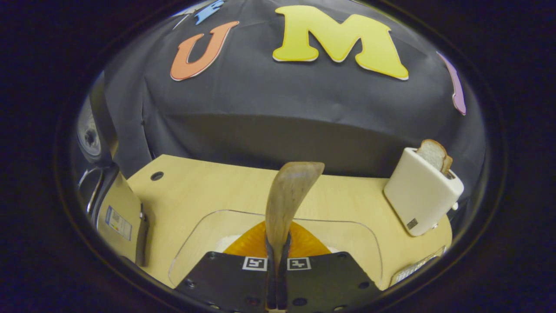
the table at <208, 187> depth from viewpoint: 36 cm
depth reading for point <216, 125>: 45 cm
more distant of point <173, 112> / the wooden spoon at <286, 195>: Point <173, 112>
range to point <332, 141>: 38 cm
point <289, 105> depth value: 35 cm
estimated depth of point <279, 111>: 37 cm
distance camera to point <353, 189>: 36 cm
